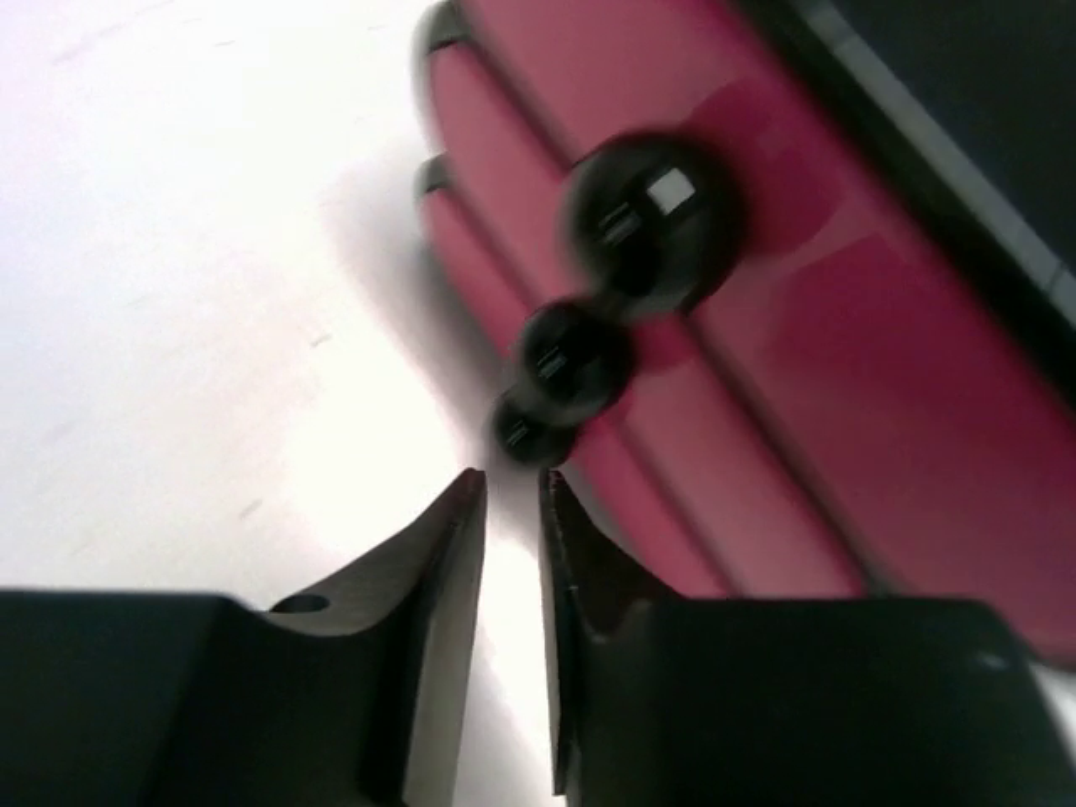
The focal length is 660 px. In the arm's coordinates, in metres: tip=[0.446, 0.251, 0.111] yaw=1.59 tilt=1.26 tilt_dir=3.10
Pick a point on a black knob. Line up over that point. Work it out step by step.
Black knob: pixel (656, 210)
Where the gripper would land: (474, 551)
Offset right in the image ≈ 0.014 m
Offset up in the image ≈ 0.028 m
Image right, in the arm's axes = (cos(yaw), sin(yaw)) = (cos(1.59), sin(1.59)) = (-0.019, 1.000)
Image up, in the arm's axes = (-sin(yaw), cos(yaw)) = (-1.000, -0.019)
Move = offset right × image right + offset up × image up = 0.014 × (-0.019, 1.000) + 0.028 × (-1.000, -0.019) = (-0.028, 0.013) m
Target = tip + move = (0.446, 0.251) + (-0.028, 0.013) = (0.418, 0.264) m
Distance to move = √((-0.028)² + 0.013²) = 0.031 m
Lined up already (within 0.02 m)? 0.031 ≥ 0.02, so no
